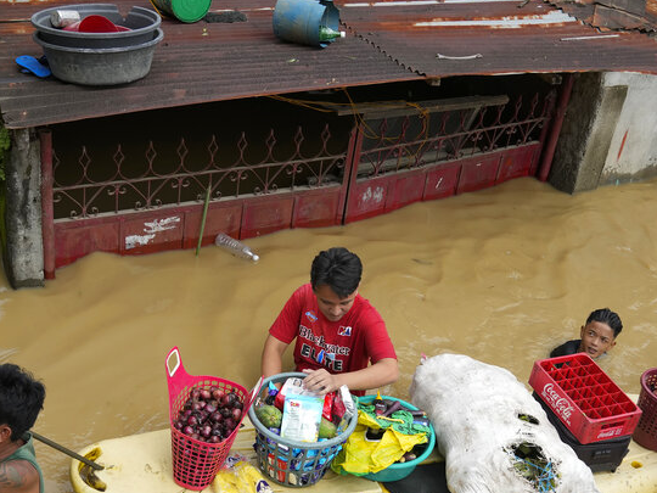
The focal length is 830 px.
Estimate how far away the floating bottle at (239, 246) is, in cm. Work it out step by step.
Endpoints: (215, 237), (259, 259)
Physical span: about 39.6 cm
Span in pixels = sqrt((259 - 215)^2 + (259 - 237)^2) = 49 px
Distance from the camera = focal length * physical span / span in pixels = 830 * 39.6 / 49 = 670.8 cm
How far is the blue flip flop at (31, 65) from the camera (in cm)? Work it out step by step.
Endpoints: (14, 61), (51, 72)
Physical span: about 24.1 cm
Span in pixels = sqrt((51 - 14)^2 + (72 - 61)^2) = 39 px
Distance from the camera = focal length * physical span / span in pixels = 830 * 24.1 / 39 = 512.9 cm
